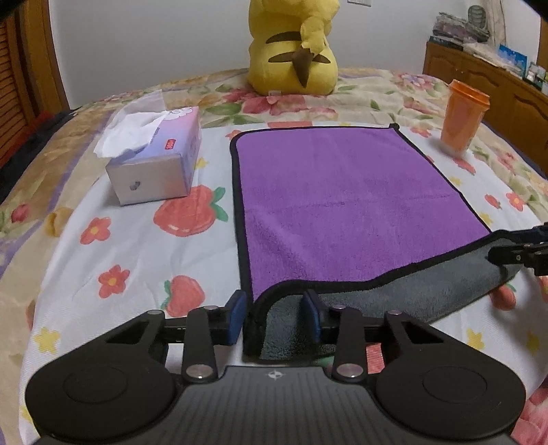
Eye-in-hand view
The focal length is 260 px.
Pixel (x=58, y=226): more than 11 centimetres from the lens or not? Yes.
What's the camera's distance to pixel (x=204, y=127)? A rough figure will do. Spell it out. Forty-four centimetres.
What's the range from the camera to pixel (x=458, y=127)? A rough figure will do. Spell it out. Thirty-two centimetres.
